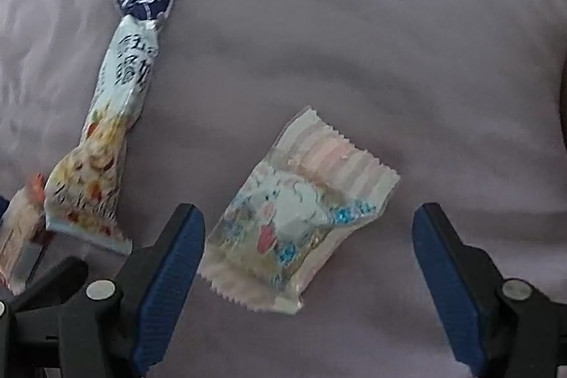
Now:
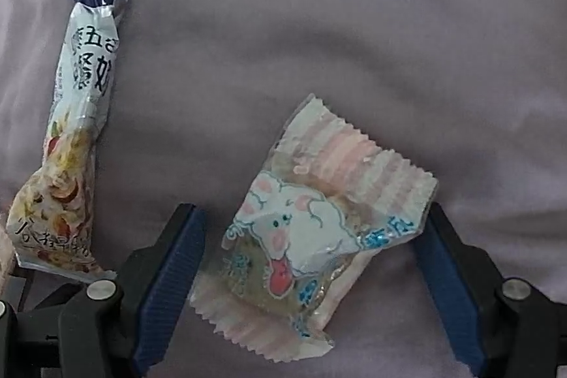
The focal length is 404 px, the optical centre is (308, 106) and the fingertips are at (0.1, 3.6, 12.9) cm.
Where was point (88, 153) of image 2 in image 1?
[124, 135]
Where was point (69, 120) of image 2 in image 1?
[110, 108]
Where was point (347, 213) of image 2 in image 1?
[324, 194]
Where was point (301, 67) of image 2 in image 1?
[303, 84]
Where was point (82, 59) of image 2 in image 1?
[128, 60]
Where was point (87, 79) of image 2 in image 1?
[131, 76]
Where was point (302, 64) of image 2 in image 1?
[304, 82]
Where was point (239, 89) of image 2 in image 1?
[252, 97]
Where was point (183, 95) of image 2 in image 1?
[206, 99]
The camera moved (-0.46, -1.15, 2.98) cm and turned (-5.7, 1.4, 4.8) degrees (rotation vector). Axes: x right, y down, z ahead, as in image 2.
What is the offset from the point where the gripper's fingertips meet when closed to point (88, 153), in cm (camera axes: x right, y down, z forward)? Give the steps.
In image 1: (124, 135)
Lens distortion: significant, but it mostly cancels in the depth
Corrected for the turn = (124, 135) rotated by (5.7, -1.4, -4.8) degrees = (114, 111)
Shift in y = 111 − 153 = -42 px
Pixels from centre = 111 − 106 = 5 px
Depth = (focal length × move down − pixels from centre × move ahead) / shift = (404 × (-1.15) − 5 × 2.98) / (-42) = (-464.6 − 14.9) / (-42) = -479.5 / (-42) = 11.4 cm
Right of the camera ≈ -7.0 cm
Down from the camera ≈ 1.5 cm
From the fingertips = (right, down, depth) − fingertips = (-7.0, 1.5, 11.4) − (0.1, 3.6, 12.9) = (-7.1, -2.1, -1.5) cm
Between the fingers? no
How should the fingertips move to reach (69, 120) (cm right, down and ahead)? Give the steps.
In image 1: (110, 108)
Lens distortion: significant, but it mostly cancels in the depth
Corrected for the turn = (110, 108) rotated by (5.7, -1.4, -4.8) degrees = (96, 85)
Shift in y = 85 − 120 = -35 px
Pixels from centre = 85 − 106 = -21 px
Depth = (focal length × move down − pixels from centre × move ahead) / shift = (404 × (-1.15) − (-21) × 2.98) / (-35) = (-464.6 − (-62.58)) / (-35) = -402.02 / (-35) = 11.5 cm
Right of the camera ≈ -7.8 cm
Down from the camera ≈ 0.5 cm
From the fingertips = (right, down, depth) − fingertips = (-7.8, 0.5, 11.5) − (0.1, 3.6, 12.9) = (-7.9, -3.1, -1.4) cm
Between the fingers? no
